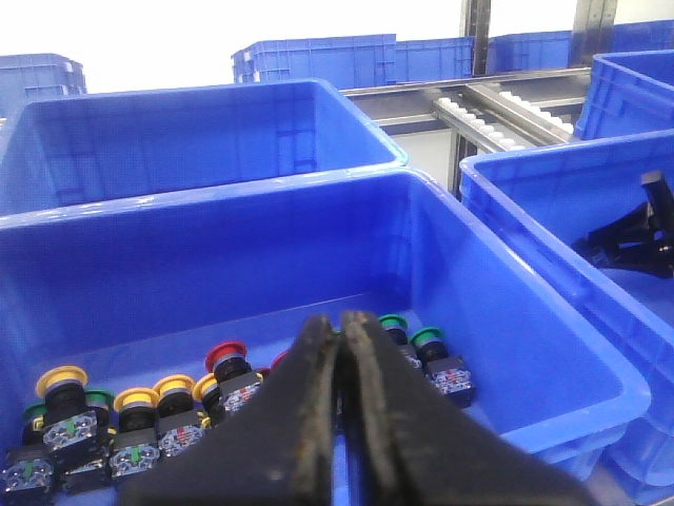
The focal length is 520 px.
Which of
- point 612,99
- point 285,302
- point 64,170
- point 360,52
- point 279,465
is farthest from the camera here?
point 360,52

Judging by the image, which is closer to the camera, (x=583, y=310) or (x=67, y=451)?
(x=67, y=451)

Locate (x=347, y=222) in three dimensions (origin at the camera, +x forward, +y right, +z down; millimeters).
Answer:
(547, 10, -7)

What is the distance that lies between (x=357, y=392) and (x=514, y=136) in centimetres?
111.6

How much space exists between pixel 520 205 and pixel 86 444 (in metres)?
0.502

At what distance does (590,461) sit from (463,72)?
1897mm

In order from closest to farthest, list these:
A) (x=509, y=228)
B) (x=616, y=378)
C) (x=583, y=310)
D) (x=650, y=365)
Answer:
(x=616, y=378)
(x=650, y=365)
(x=583, y=310)
(x=509, y=228)

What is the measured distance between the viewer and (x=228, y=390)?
1.391 feet

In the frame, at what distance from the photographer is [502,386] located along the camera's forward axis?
0.440 m

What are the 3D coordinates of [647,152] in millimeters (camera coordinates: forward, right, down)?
(643, 382, -95)

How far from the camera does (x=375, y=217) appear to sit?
0.557 metres

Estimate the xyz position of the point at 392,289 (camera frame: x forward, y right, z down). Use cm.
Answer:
(61.1, 6.4, 7.1)

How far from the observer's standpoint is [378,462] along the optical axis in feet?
0.236

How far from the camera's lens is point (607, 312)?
39.2 cm

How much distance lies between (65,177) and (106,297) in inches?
12.75

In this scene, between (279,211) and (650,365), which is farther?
(279,211)

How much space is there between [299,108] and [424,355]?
45.2 centimetres

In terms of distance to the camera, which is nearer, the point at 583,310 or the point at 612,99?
the point at 583,310

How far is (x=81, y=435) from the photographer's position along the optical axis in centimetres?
38.4

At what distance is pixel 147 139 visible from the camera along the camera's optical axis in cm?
75.0

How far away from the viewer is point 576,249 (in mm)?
645

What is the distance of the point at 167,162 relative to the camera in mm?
777

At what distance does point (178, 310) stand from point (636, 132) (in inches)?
31.38
